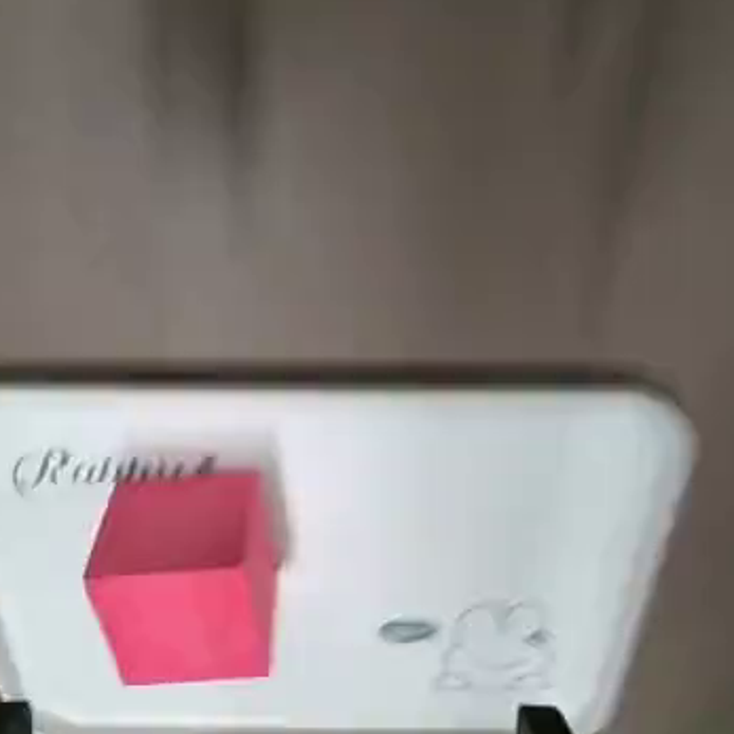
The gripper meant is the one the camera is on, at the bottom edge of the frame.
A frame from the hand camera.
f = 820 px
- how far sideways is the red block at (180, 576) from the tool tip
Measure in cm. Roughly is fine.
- 5cm to the left.
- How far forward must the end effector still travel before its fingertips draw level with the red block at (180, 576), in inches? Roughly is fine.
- Approximately 6in.
